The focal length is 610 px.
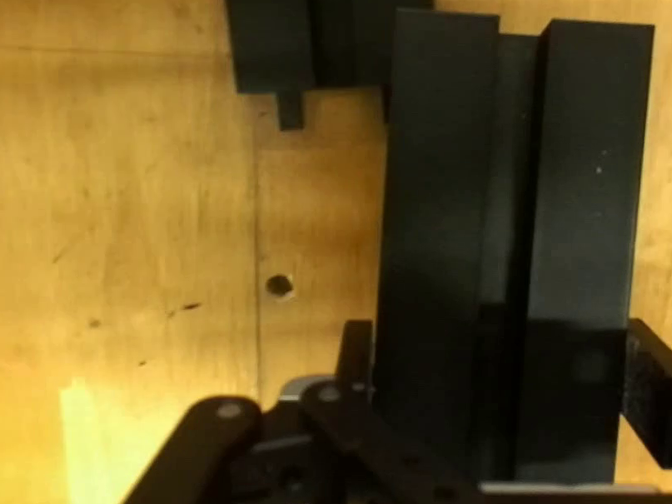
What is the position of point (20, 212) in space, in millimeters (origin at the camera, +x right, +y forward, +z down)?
(-112, 227, -14)

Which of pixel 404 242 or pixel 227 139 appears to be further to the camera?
pixel 227 139

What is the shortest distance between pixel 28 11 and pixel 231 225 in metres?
0.095

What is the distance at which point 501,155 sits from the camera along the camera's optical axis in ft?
0.491

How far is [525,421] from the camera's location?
15.0cm

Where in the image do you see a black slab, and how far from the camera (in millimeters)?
(585, 172), 144 millimeters

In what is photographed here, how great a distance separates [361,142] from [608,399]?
114 mm

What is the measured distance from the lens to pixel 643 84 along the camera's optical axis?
14.1 cm

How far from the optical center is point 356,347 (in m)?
0.142

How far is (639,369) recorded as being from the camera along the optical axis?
0.144m

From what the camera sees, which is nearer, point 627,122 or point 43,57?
point 627,122

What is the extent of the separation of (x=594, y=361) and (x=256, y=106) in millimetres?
135

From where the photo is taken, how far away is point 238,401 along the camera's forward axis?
11.5cm

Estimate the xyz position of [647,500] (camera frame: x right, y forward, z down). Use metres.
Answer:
(0.047, 0.089, 0.038)

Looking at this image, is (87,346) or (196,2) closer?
(196,2)

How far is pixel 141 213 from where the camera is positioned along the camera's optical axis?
0.223 meters

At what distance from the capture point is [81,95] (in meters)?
0.215
